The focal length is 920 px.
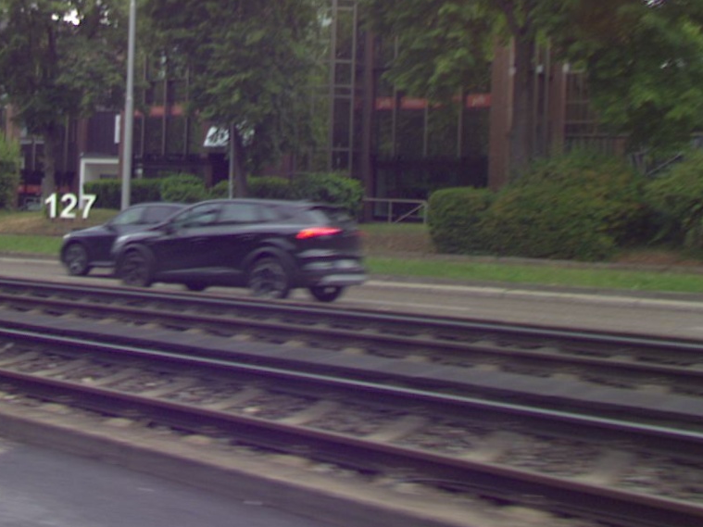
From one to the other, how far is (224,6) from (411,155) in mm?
10323

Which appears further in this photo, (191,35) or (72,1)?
(72,1)

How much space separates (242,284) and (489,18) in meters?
17.7

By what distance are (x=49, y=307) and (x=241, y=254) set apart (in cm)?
292

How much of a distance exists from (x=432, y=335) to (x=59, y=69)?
28.2 metres

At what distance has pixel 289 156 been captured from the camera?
31658 millimetres

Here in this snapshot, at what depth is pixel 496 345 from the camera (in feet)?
33.0

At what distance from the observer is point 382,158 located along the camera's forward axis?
3548 centimetres

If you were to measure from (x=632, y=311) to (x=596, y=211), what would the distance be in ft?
20.5

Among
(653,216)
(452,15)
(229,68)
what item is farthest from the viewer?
(229,68)

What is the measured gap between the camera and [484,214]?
23.9 meters

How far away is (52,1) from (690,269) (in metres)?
23.4

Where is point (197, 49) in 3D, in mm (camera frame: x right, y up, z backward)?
(-4496, 6161, -26846)

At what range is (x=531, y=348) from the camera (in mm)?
10053

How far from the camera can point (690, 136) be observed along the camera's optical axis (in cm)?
2378

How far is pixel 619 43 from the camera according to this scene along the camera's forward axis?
76.0 ft

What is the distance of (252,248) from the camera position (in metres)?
13.8

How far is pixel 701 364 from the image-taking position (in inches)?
370

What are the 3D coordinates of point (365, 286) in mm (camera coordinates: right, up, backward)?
(152, -295, -12989)

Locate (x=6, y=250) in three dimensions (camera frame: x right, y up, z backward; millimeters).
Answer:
(-10506, 288, -27157)

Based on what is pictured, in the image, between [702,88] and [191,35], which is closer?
[702,88]

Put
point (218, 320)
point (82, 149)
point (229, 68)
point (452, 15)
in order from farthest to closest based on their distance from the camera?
point (82, 149), point (229, 68), point (452, 15), point (218, 320)

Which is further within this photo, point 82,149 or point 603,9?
point 82,149
